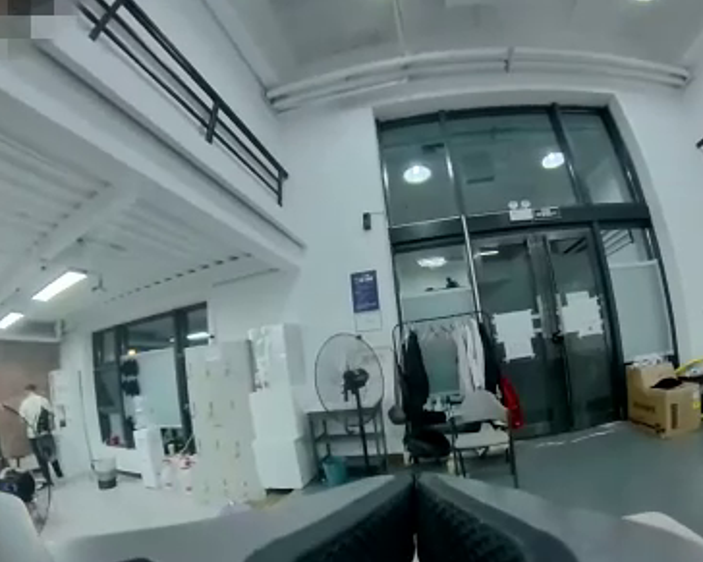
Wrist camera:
range to the point at (240, 136)	10.7 feet
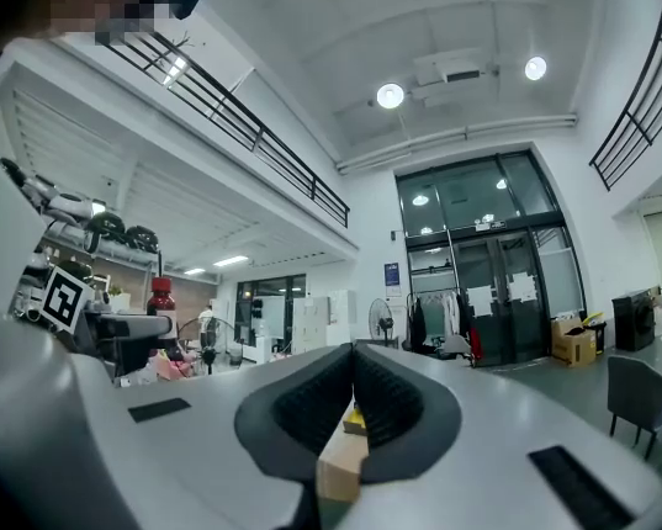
range to the point at (258, 114)	8.2 feet
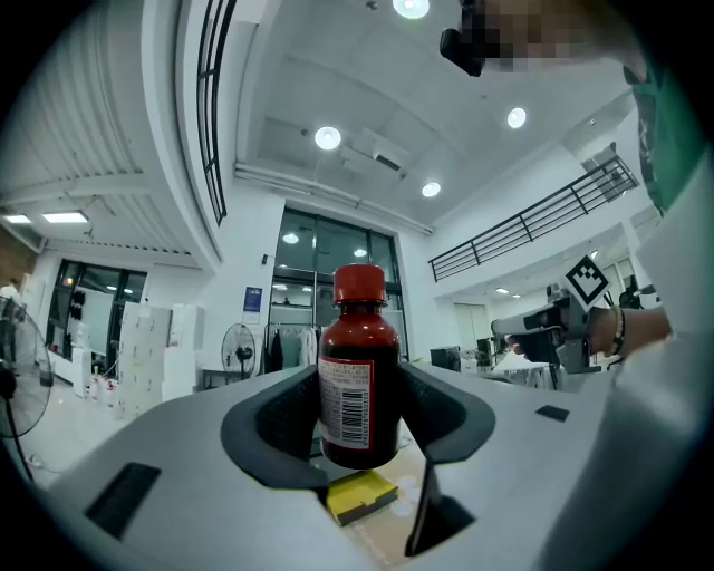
range to the point at (241, 261)	9.8 feet
